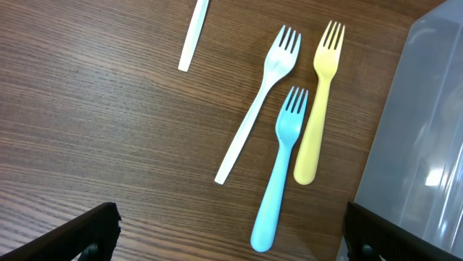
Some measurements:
How much left-right adjustment before the fingers are lined up with the white handle at <243, 131>? Roughly is fine. Answer in a sentence.
In the left-right direction, the white handle at <243, 131> is displaced from the claw by 1 centimeter right.

What is the Euclidean distance from the gripper fingertips to the blue fork at <290, 119>? Roughly is fine. Reply in plain English.
Distance from the fingertips to the blue fork at <290, 119>: 15 centimeters.

Could you estimate how far the pale-yellow plastic fork at <328, 50> is from the fingertips of the gripper? Roughly is fine. Reply in plain English.
Straight-line range from the fingertips to the pale-yellow plastic fork at <328, 50>: 20 centimeters.

how far till the fingertips are even with the white fork at <282, 55>
Roughly is fine. Answer in a sentence.
Along the gripper's pointing direction, the white fork at <282, 55> lies ahead of the fingertips by 16 centimeters.

Exercise: find the lateral displacement from the fingertips to the white fork at <282, 55>. Roughly is fine. Answer in a sentence.
With respect to the gripper tips, the lateral displacement of the white fork at <282, 55> is 5 centimeters right.

distance camera the white handle at <243, 131>
Roughly is fine. Answer in a sentence.
The camera depth at the white handle at <243, 131> is 23 centimeters.

